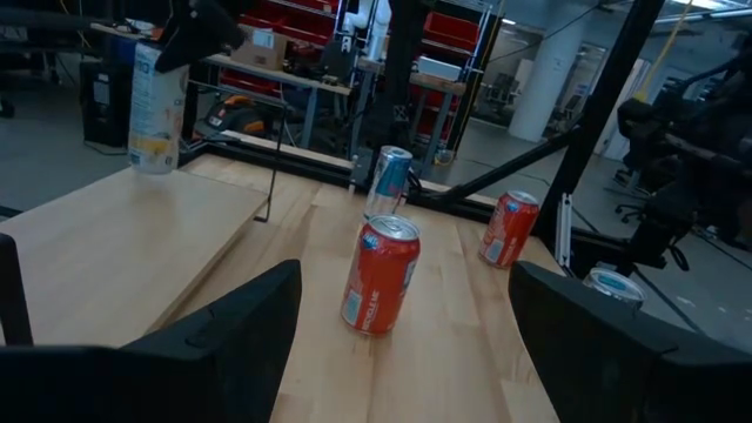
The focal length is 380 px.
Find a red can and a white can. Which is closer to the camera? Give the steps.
Red can: at (515, 213), depth ≈ 59.3 cm
White can: at (158, 98), depth ≈ 44.3 cm
Comparison: 44.3 < 59.3
Answer: white can
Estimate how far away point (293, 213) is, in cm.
63.5
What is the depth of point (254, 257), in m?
0.492
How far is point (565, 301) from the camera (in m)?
0.082
